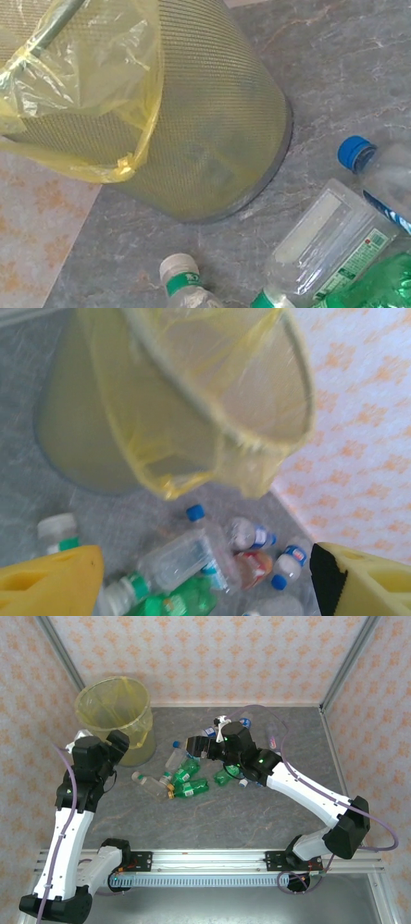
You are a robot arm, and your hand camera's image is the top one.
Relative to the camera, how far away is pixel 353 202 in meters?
0.325

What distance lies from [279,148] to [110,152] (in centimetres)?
19.7

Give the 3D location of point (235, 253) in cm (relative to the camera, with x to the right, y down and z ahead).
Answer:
(3.2, 10.7, 44.7)

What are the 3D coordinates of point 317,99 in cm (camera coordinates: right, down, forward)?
(12.7, -6.2, 48.5)

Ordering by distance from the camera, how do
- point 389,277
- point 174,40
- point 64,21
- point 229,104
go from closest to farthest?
point 64,21
point 389,277
point 174,40
point 229,104

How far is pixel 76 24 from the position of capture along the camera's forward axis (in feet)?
0.894

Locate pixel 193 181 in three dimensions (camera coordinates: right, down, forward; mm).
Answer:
(-11, 27, 413)

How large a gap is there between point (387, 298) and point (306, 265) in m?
0.065

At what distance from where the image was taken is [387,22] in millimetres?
480

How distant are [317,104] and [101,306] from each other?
36.3 centimetres

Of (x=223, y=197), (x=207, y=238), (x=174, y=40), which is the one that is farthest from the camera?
(x=207, y=238)

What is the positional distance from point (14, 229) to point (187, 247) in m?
0.310

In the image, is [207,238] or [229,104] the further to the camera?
[207,238]

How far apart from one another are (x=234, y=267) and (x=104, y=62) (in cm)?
25.5

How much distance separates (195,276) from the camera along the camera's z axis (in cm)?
43.1

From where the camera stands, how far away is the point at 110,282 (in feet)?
1.781

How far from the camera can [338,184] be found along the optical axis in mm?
341

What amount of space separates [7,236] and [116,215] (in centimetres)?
18.1

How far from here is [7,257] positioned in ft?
2.101

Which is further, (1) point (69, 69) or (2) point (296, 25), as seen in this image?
(2) point (296, 25)

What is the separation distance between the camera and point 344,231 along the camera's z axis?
32.0cm

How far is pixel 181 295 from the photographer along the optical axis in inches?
15.91

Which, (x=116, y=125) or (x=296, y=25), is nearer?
(x=116, y=125)
